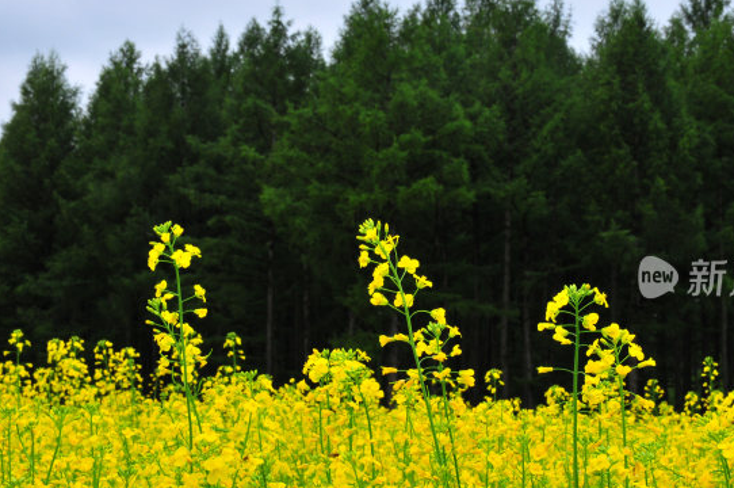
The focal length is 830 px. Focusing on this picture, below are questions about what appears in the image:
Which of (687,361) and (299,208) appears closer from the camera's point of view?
(299,208)

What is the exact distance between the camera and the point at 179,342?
296 cm

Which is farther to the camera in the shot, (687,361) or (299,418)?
(687,361)

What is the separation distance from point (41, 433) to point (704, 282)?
19.1 m

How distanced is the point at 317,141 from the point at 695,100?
1059 centimetres

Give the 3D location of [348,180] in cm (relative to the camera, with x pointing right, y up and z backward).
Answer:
(-44, 155, -2047)

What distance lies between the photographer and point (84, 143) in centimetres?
2988

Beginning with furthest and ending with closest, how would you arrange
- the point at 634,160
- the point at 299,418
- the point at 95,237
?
the point at 95,237, the point at 634,160, the point at 299,418

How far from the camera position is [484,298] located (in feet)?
78.3

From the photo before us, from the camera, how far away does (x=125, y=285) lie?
82.0 feet

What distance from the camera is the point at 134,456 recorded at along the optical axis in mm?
5578

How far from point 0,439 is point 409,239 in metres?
15.2

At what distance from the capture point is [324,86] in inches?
813

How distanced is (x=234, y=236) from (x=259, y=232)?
725 mm

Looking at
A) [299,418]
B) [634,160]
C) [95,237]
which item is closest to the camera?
[299,418]

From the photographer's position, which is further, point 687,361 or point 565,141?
point 687,361

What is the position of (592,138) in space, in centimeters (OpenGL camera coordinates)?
(596, 277, -2174)

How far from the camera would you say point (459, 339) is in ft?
80.7

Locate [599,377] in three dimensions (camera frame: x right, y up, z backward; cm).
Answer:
(89, -51, -312)

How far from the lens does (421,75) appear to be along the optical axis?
22.0m

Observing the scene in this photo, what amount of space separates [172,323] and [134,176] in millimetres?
25478

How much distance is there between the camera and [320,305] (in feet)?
91.7

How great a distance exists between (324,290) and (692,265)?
10740mm
